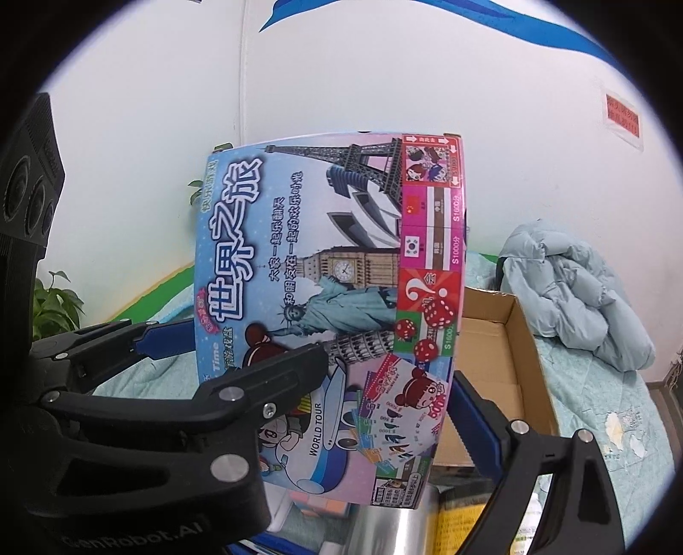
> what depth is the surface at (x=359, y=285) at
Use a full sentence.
The scene depth at the surface at (x=359, y=285) is 0.116 meters.
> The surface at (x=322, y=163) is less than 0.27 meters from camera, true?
Yes.
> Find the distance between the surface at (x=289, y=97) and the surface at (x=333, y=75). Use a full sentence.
As the crow flies, the surface at (x=289, y=97) to the surface at (x=333, y=75) is 0.191 meters.
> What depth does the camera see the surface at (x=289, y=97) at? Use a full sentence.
The camera is separated from the surface at (x=289, y=97) by 0.791 meters.
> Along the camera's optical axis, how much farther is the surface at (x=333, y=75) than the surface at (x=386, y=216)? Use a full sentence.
Seen from the camera, the surface at (x=333, y=75) lies further off than the surface at (x=386, y=216) by about 0.605 meters.
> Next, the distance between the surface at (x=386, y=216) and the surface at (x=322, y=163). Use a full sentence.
The estimated distance from the surface at (x=322, y=163) to the surface at (x=386, y=216) is 0.043 meters.
